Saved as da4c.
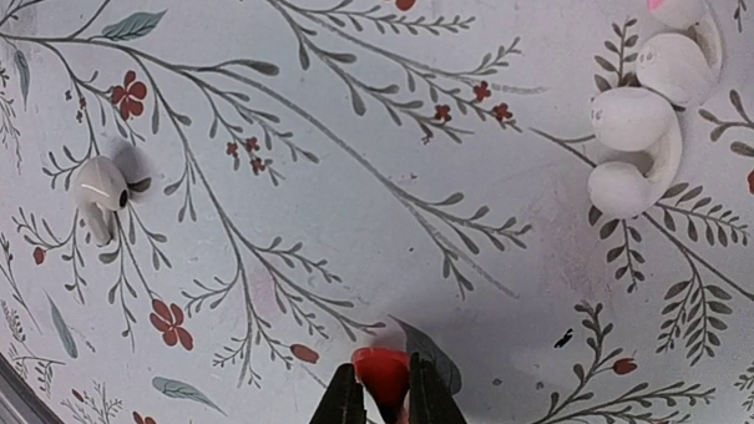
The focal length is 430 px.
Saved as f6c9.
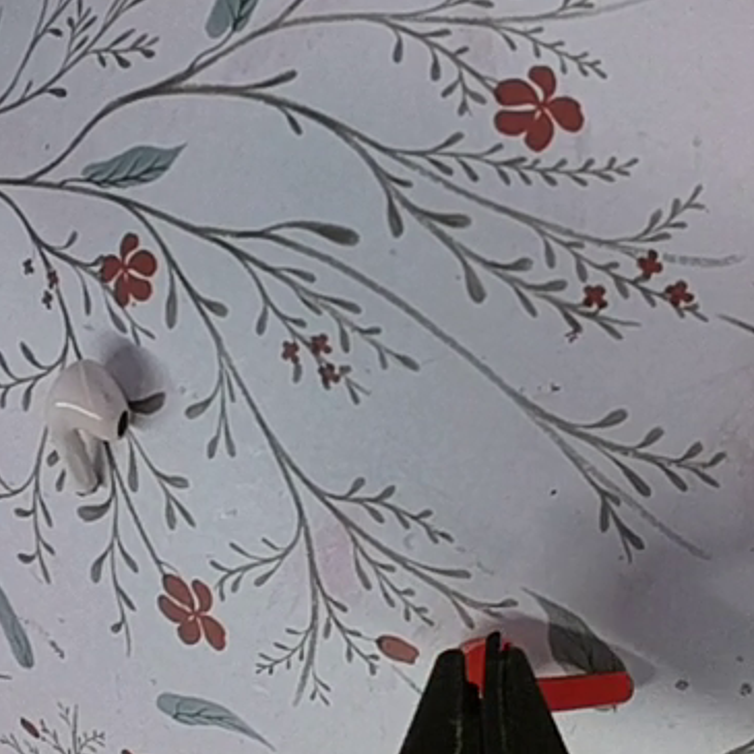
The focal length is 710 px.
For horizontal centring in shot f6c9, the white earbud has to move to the right.
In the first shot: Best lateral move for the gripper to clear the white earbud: right.
